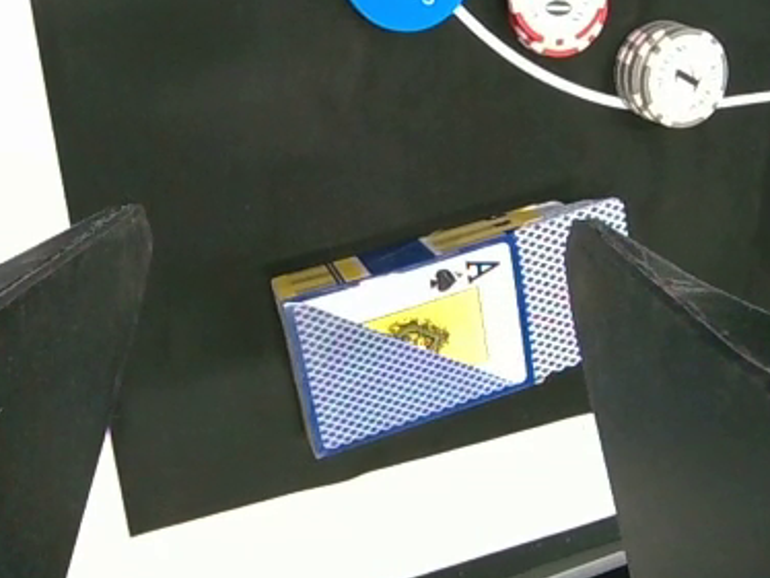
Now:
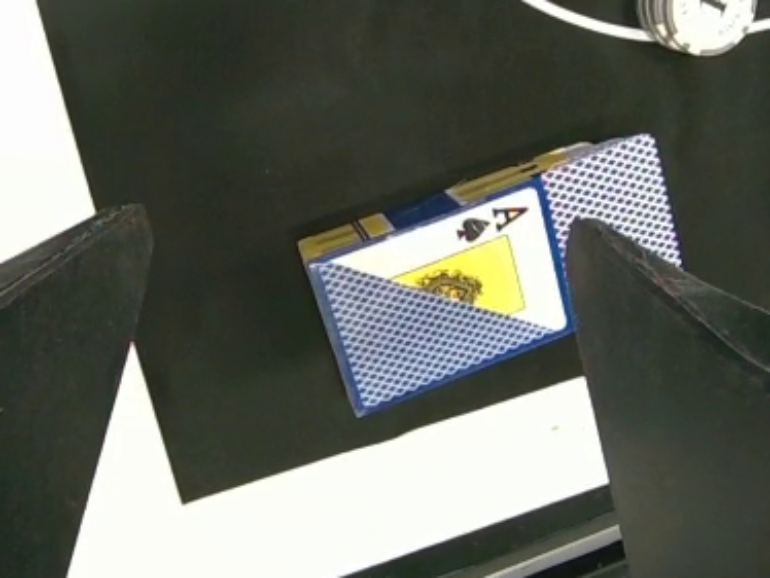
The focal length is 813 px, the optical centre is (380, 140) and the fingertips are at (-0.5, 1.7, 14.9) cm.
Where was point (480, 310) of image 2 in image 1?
[446, 360]
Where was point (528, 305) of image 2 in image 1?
[491, 357]
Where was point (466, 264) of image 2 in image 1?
[435, 313]
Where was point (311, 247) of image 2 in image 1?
[285, 287]
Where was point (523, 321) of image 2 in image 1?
[486, 373]
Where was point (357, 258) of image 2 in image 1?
[331, 300]
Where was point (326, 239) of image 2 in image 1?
[300, 279]
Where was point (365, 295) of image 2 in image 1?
[335, 338]
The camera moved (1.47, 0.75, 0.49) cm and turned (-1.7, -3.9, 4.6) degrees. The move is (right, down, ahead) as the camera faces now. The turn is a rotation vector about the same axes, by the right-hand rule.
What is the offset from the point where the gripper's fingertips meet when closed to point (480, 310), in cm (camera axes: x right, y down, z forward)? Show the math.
Match in image 1: (446, 360)
Lens distortion: small
Without the rotation = (446, 360) rotated by (1.7, 3.9, -4.6) degrees = (518, 328)
Disparity in x = 518 - 480 = 38 px
Pixels from centre = 518 - 380 = 138 px
Depth = (focal length · move right - pixels from centre · move ahead) / disparity = (813 · 1.47 - 138 · 0.49) / 38 = (1195.11 - 67.62) / 38 = 1127.49 / 38 = 29.7 cm
Right of the camera = (x - centre x) · depth / focal length = (480 - 380) · 29.7 / 813 = 3.7 cm
Down from the camera = (y - centre y) · depth / focal length = (310 - 140) · 29.7 / 813 = 6.2 cm
Offset = (right, down, depth) - fingertips = (3.7, 6.2, 29.7) - (-0.5, 1.7, 14.9) = (4.2, 4.5, 14.8) cm
Between the fingers? no
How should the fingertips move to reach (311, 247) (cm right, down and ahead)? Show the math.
Match in image 1: (285, 287)
Lens distortion: small
Without the rotation = (285, 287) rotated by (1.7, 3.9, -4.6) degrees = (352, 266)
Disparity in x = 352 - 311 = 41 px
Pixels from centre = 352 - 380 = -28 px
Depth = (focal length · move right - pixels from centre · move ahead) / disparity = (813 · 1.47 - (-28) · 0.49) / 41 = (1195.11 - (-13.72)) / 41 = 1208.83 / 41 = 29.5 cm
Right of the camera = (x - centre x) · depth / focal length = (311 - 380) · 29.5 / 813 = -2.5 cm
Down from the camera = (y - centre y) · depth / focal length = (247 - 140) · 29.5 / 813 = 3.9 cm
Offset = (right, down, depth) - fingertips = (-2.5, 3.9, 29.5) - (-0.5, 1.7, 14.9) = (-2.0, 2.2, 14.6) cm
Between the fingers? no
